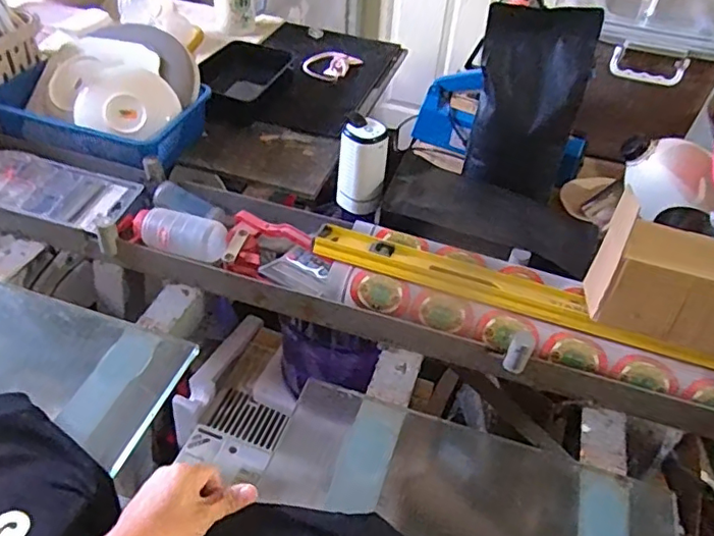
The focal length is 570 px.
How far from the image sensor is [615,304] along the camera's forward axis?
0.652 meters

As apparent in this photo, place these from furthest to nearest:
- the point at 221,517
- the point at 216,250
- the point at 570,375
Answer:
1. the point at 216,250
2. the point at 570,375
3. the point at 221,517

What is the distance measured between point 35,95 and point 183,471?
80.5cm

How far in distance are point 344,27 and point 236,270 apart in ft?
5.686

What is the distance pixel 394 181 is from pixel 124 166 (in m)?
0.422

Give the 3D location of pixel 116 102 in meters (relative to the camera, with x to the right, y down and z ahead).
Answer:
(-0.382, -0.263, 0.908)

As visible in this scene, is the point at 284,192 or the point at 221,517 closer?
the point at 221,517

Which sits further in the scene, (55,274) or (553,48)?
(55,274)

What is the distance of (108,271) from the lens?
2.655 feet

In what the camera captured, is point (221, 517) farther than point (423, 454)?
No

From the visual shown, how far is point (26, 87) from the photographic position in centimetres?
101.6

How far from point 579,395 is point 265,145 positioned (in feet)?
2.209

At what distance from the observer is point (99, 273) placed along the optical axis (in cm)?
80.8

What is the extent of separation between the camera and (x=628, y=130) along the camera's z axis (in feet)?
3.254

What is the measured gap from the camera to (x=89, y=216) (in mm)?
829

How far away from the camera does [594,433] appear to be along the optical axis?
647mm

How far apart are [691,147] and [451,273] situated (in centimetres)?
37.6

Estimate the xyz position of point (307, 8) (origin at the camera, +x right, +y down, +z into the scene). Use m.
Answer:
(-0.193, -1.000, 2.207)

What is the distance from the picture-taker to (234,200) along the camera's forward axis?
86.9 centimetres

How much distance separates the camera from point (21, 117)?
3.187ft

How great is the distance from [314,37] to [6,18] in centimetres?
67.5

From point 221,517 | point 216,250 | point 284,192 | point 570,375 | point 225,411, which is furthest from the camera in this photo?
point 225,411

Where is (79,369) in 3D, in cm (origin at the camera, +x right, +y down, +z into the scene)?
(-32.7, 12.0, 67.5)
